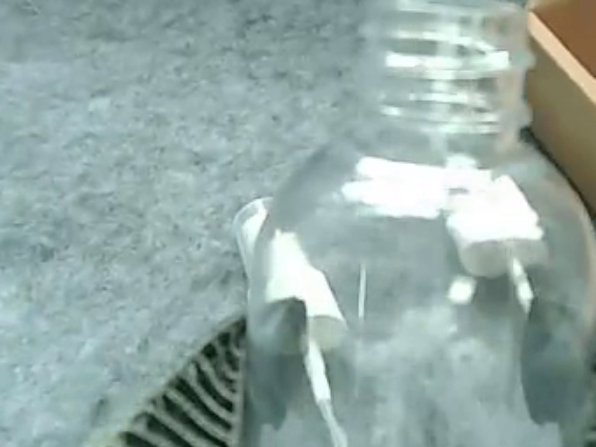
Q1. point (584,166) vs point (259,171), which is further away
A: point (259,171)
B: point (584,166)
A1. A

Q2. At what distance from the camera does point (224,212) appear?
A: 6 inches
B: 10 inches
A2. B

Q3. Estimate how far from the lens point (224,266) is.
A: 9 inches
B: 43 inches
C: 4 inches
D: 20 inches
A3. A

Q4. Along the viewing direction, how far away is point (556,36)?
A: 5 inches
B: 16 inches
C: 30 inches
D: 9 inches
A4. D

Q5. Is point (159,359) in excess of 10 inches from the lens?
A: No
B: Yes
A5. A

